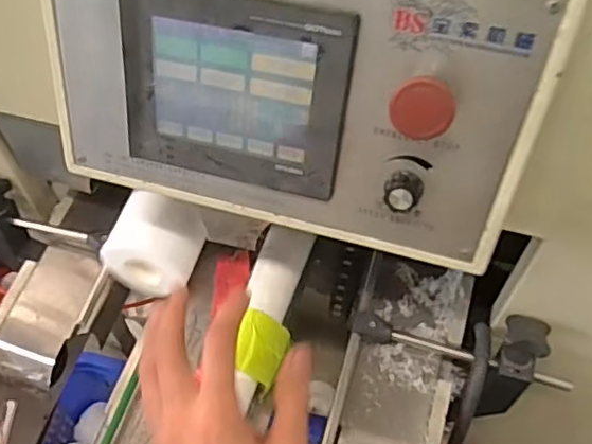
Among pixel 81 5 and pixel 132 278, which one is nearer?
pixel 81 5

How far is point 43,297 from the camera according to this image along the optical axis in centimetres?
122.0

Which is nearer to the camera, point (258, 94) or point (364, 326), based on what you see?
point (258, 94)

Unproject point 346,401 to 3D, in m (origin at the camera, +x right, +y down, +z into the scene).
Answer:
(0.052, 0.184, 0.653)

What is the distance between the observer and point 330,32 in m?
0.415

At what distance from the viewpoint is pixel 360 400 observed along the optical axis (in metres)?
0.656

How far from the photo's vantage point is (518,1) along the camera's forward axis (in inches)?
15.03

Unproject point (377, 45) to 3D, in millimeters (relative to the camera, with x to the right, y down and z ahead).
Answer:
(51, -111, 424)

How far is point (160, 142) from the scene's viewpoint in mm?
494

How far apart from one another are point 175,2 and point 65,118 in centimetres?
14.8

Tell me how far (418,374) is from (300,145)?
1.054 ft

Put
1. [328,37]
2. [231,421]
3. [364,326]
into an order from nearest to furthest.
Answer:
1. [231,421]
2. [328,37]
3. [364,326]

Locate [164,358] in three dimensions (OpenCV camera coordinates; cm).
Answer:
(-7.7, 8.0, 36.7)

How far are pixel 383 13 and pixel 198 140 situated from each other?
0.531ft

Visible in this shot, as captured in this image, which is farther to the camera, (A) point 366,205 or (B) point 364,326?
(B) point 364,326

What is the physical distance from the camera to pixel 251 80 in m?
0.457

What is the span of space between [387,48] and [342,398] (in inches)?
14.46

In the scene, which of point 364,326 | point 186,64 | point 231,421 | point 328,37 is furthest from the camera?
point 364,326

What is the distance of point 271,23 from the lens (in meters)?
0.425

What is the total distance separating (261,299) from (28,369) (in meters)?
0.274

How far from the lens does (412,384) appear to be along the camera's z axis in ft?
2.191

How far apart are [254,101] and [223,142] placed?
0.040 meters

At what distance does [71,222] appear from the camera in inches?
31.26
